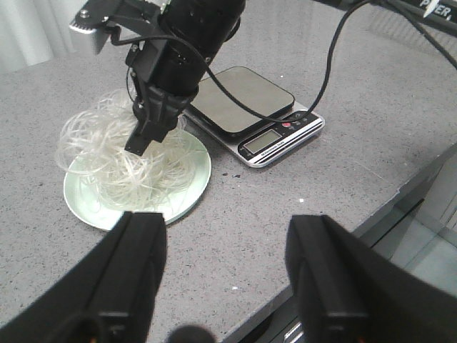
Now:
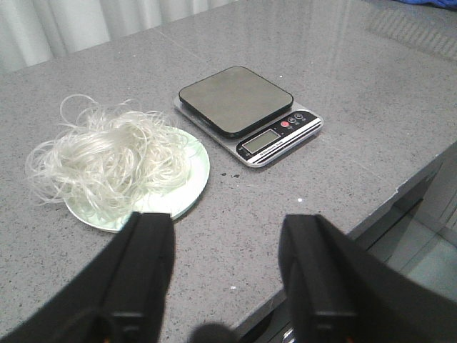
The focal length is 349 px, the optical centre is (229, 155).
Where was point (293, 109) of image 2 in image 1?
[294, 109]
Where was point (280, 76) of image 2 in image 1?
[281, 76]
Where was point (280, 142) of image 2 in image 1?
[282, 142]
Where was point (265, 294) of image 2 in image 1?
[267, 294]
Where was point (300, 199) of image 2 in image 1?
[301, 200]
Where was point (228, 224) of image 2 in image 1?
[229, 224]
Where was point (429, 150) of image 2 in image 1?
[430, 150]
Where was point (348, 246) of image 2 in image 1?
[356, 246]
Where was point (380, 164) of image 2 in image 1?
[382, 165]
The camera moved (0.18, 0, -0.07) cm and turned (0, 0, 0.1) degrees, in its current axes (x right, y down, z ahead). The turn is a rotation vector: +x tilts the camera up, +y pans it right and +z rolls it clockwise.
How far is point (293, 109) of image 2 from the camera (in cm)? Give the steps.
In image 1: (294, 109)
Lens distortion: small
With the camera's turn undone = (294, 109) rotated by (0, 0, -0.1) degrees = (294, 109)
Parallax in x = 294 - 293 = 1 px, too small to triangulate
Depth ≈ 52.8 cm
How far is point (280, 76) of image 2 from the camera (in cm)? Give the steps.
In image 1: (281, 76)
Lens distortion: small
With the camera's turn undone = (281, 76) rotated by (0, 0, -0.1) degrees = (281, 76)
Parallax in x = 281 - 280 = 1 px, too small to triangulate
Depth ≈ 64.3 cm
